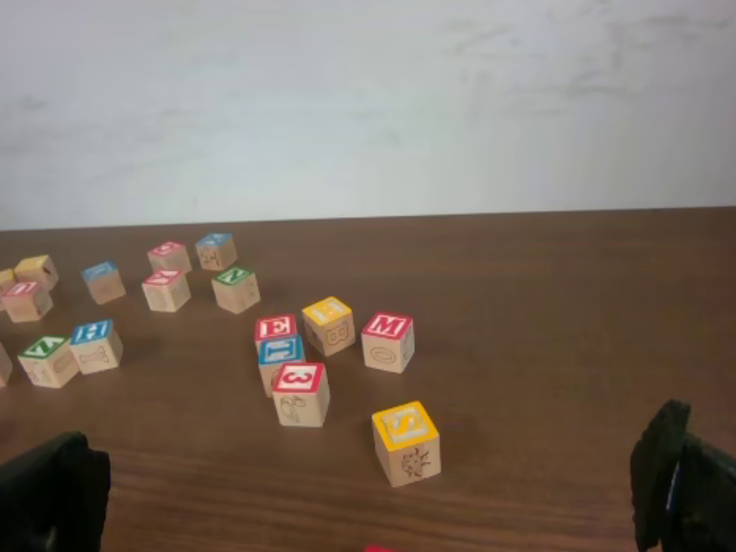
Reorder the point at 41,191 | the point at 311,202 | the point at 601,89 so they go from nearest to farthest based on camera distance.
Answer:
the point at 601,89 → the point at 311,202 → the point at 41,191

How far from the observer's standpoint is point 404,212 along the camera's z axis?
0.630 meters

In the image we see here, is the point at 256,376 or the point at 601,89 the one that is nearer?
the point at 256,376

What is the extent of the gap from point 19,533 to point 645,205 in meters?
0.641

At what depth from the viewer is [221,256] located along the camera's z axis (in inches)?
21.42

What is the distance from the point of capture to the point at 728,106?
525 millimetres

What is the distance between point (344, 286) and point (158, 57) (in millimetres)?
349

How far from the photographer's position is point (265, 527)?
27.6cm

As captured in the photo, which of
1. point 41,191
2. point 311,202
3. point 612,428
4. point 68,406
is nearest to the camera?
point 612,428

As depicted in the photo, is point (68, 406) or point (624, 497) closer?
point (624, 497)

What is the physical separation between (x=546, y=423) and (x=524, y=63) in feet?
1.226

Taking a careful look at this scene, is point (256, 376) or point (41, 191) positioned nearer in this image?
point (256, 376)

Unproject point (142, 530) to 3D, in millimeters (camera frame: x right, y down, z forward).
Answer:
(-127, 143, 279)

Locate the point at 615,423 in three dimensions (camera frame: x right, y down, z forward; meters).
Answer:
(0.151, 0.090, 0.319)

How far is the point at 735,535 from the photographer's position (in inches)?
2.82

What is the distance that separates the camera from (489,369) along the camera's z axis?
1.223 ft

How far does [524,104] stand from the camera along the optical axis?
54.9 cm

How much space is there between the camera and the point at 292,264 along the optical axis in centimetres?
54.8

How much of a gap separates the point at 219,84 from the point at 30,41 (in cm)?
23.9

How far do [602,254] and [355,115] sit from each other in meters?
0.299

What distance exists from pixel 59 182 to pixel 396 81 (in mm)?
474

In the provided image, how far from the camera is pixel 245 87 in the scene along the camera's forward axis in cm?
57.9

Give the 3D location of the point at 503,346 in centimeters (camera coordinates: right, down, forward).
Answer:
(10.3, 5.3, 39.5)
